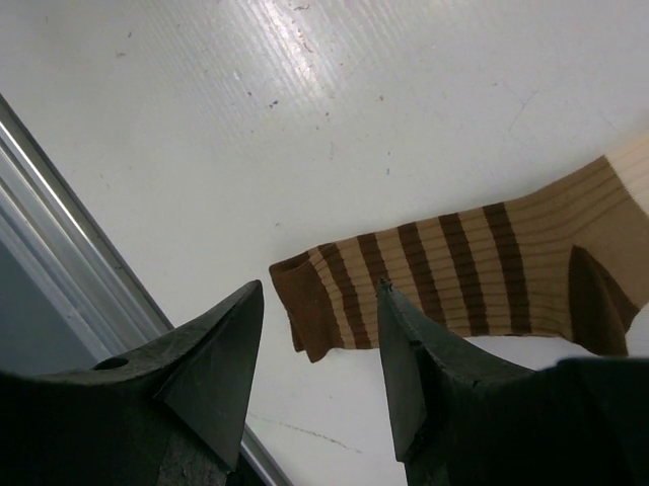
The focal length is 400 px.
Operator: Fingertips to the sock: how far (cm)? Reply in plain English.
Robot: 13.4 cm from the fingertips.
